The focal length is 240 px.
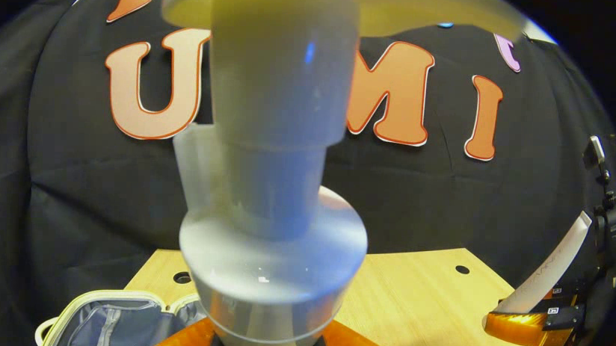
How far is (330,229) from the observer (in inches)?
2.72

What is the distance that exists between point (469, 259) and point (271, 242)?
2.856 feet

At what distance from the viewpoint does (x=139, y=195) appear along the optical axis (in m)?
0.511

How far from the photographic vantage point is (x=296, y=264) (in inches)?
2.28

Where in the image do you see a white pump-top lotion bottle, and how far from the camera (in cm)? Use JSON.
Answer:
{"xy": [270, 189], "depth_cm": 5.5}

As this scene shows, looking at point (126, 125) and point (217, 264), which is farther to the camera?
point (126, 125)

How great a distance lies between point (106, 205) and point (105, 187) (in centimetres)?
6.5

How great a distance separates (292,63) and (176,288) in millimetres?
612

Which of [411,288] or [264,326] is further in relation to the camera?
[411,288]

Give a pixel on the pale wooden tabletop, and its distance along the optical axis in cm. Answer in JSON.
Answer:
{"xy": [427, 294], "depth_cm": 48.3}

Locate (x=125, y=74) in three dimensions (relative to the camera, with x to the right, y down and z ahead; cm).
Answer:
(-40.2, -29.6, 39.9)

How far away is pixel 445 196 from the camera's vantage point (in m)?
0.632

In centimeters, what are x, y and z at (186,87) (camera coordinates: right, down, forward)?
(-24.8, -22.3, 44.3)

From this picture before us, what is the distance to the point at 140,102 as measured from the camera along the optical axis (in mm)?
432

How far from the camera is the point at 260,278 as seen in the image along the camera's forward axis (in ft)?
0.175

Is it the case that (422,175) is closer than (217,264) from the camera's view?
No

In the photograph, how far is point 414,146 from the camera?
0.575 meters

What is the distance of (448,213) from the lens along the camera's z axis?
0.653 m

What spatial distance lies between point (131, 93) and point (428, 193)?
2.698 ft
